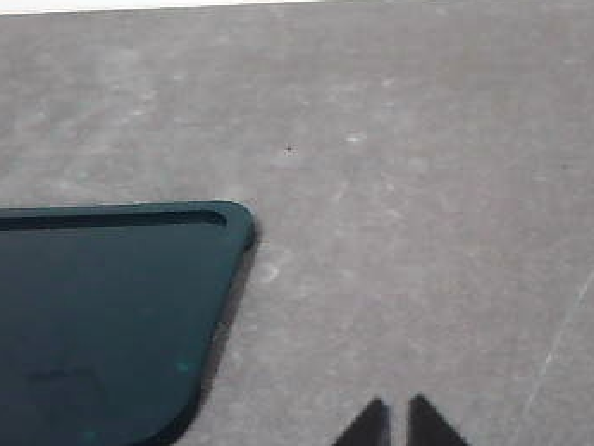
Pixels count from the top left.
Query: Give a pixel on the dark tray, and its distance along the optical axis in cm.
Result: [21, 334], 33.9 centimetres
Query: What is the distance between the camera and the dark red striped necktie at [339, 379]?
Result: I can't find the dark red striped necktie in this picture.
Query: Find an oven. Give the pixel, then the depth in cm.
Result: I can't see the oven here.
